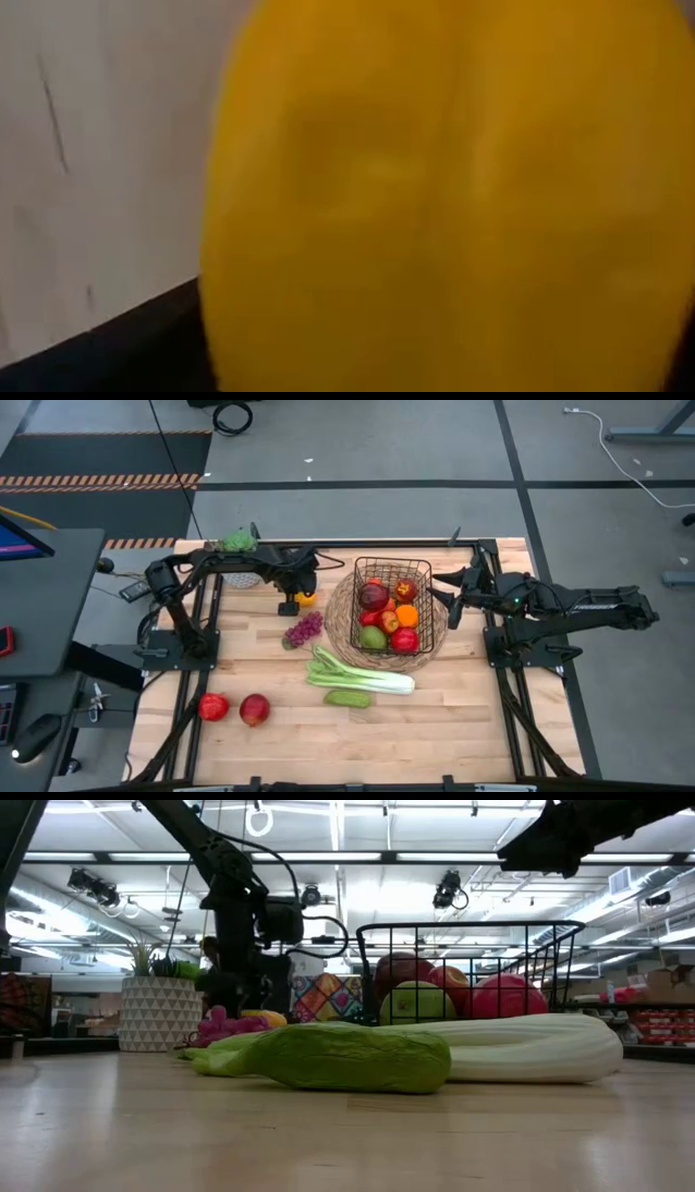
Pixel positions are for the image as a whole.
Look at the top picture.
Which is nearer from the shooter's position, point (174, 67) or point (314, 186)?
point (314, 186)

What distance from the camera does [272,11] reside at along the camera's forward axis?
75 mm

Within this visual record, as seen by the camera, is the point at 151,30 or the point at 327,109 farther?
the point at 151,30

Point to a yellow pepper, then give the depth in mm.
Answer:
(452, 212), 67 mm

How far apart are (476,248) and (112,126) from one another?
96mm

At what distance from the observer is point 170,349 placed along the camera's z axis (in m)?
0.078

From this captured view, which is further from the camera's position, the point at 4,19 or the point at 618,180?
the point at 4,19

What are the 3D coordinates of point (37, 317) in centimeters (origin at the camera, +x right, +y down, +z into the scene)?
(-7.8, 3.1, 14.5)

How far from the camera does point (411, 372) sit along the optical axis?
0.237 ft

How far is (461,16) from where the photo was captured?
68 mm

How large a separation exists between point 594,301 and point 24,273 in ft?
0.443

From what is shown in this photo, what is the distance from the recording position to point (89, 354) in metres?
0.071

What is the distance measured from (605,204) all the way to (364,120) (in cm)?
3.2

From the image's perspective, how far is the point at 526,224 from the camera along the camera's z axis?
0.066 m

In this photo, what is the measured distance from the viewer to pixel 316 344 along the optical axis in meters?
0.073

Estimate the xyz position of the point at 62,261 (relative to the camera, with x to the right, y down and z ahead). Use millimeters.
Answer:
(-70, 16, 140)

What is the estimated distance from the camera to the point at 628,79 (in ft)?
0.213

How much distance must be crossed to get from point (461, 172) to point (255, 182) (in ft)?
0.086
